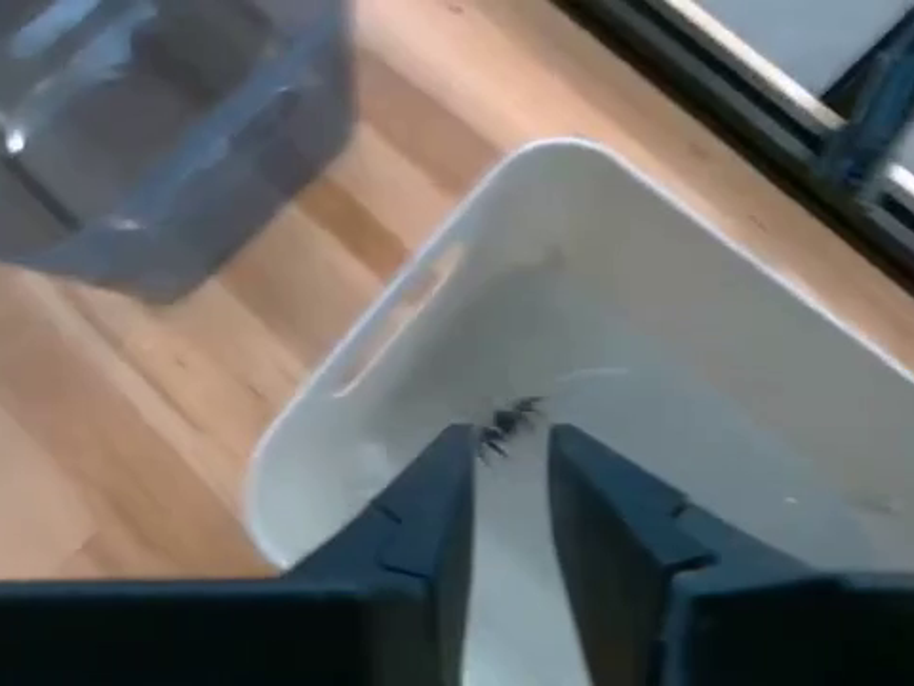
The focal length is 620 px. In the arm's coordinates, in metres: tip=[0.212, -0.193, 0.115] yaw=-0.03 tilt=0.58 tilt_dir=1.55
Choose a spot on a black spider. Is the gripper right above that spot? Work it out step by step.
Black spider: at (507, 423)
Where the gripper would land: (487, 464)
Error right in the image ≈ 0.008 m
Error up in the image ≈ 0.015 m
Image right, in the arm's axes = (cos(yaw), sin(yaw)) = (cos(-0.03), sin(-0.03)) = (1.000, -0.030)
Image up, in the arm's axes = (-sin(yaw), cos(yaw)) = (0.030, 1.000)
Move = error right × image right + error up × image up = 0.008 × (1.000, -0.030) + 0.015 × (0.030, 1.000) = (0.008, 0.015) m
Target = tip + move = (0.212, -0.193) + (0.008, 0.015) = (0.220, -0.178) m
Distance to move = √(0.008² + 0.015²) = 0.017 m
Lined up (within 0.02 m)? 0.017 < 0.02, so yes
